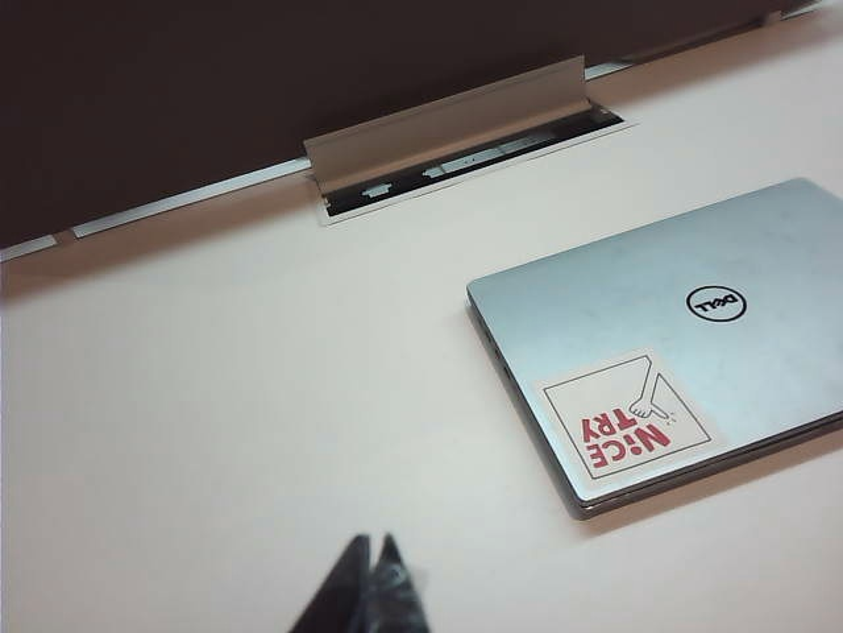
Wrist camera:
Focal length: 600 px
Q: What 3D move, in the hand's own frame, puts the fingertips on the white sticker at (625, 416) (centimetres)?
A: The gripper should go 13.0 cm right, 16.2 cm down and 24.3 cm forward.
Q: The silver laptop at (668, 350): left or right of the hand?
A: Should be right.
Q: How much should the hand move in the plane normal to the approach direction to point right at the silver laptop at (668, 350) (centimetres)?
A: It's 17.1 cm right and 14.3 cm down.
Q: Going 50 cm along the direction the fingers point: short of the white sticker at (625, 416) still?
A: no
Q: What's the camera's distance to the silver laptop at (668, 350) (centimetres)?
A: 41.9 cm.
